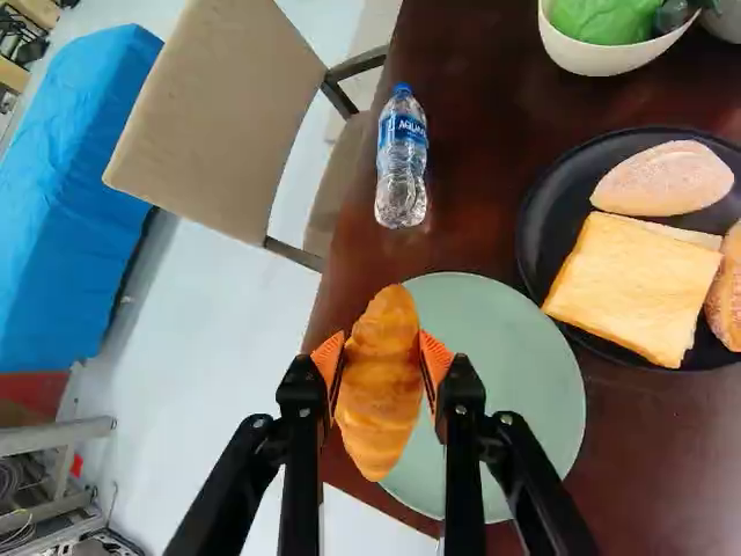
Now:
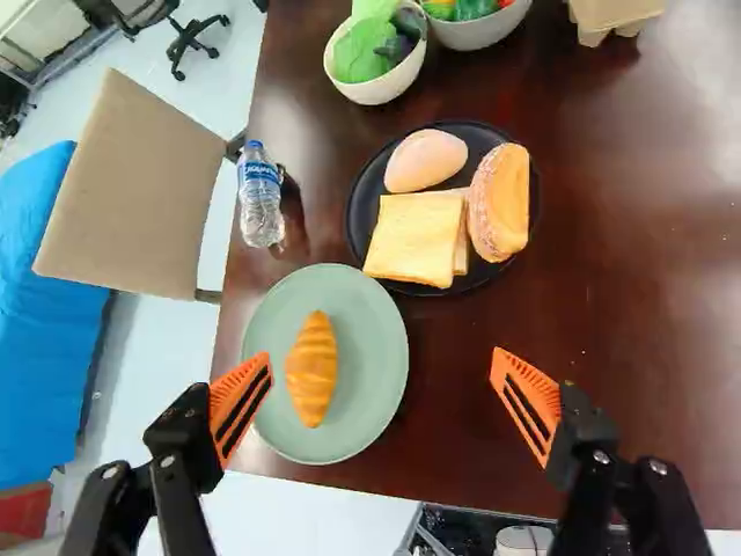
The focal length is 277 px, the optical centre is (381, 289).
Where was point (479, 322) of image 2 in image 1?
[681, 414]
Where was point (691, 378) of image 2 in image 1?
out of view
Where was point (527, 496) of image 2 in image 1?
out of view
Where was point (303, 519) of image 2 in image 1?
hidden
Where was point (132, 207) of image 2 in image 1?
[218, 128]
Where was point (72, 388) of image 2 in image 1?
[104, 290]
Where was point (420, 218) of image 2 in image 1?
[651, 262]
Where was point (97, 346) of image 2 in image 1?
[133, 253]
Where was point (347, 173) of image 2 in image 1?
[522, 159]
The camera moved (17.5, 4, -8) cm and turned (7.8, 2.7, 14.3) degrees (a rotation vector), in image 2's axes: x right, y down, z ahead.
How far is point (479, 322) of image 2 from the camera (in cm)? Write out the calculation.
Match in image 1: (681, 414)
Lens distortion: too large to triangulate
Depth ~ 32.7 cm
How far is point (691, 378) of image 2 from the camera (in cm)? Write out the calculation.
Match in image 1: out of view, so can't triangulate
Depth ~ 25.0 cm
